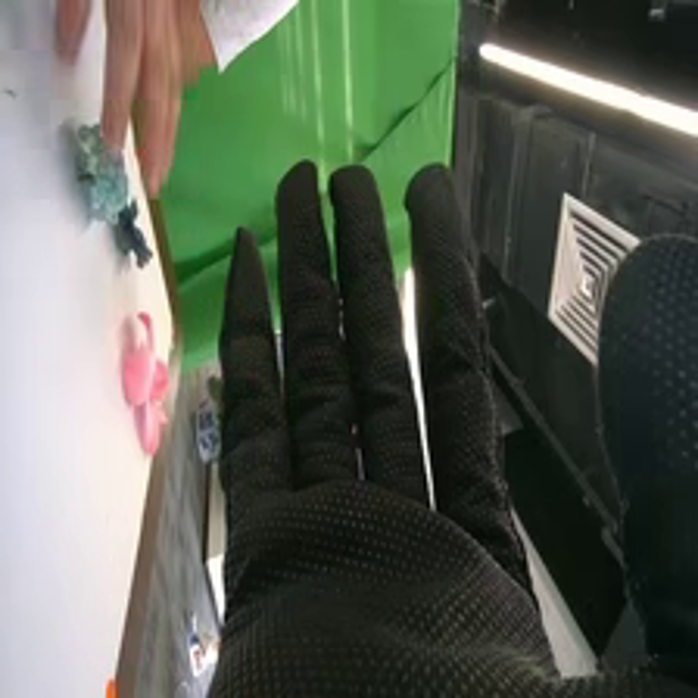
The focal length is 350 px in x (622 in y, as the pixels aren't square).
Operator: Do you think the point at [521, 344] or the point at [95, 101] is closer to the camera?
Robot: the point at [95, 101]
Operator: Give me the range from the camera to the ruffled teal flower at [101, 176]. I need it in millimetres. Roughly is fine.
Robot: 273 mm
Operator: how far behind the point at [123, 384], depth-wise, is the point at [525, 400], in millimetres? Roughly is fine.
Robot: 2022 mm
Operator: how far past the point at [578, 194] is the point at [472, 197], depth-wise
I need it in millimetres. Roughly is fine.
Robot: 642 mm
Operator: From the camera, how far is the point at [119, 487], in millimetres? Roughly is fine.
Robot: 291 mm
